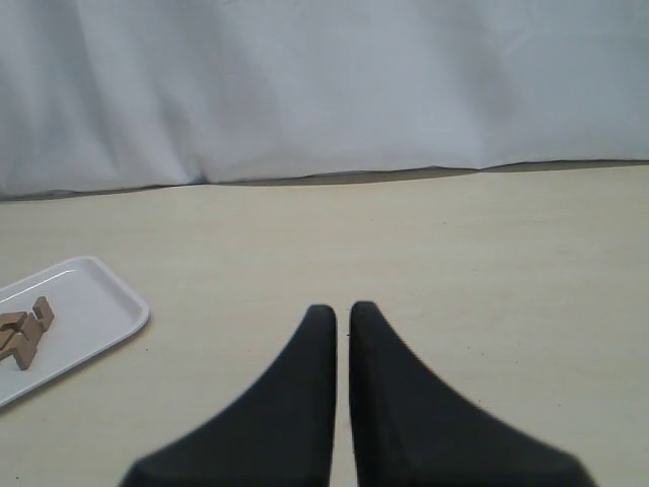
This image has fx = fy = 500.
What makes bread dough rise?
Yeast

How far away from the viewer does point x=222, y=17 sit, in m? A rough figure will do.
0.64

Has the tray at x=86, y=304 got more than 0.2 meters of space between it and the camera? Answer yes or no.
Yes

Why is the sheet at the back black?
The sheet at the back isn't black; it's pale grey.

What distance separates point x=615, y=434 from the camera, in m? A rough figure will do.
0.32

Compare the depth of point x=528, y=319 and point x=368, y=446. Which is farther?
point x=528, y=319

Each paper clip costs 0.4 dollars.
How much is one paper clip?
0.4 dollars

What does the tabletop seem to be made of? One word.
Wood

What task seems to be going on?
Possibly moving small brown blocks

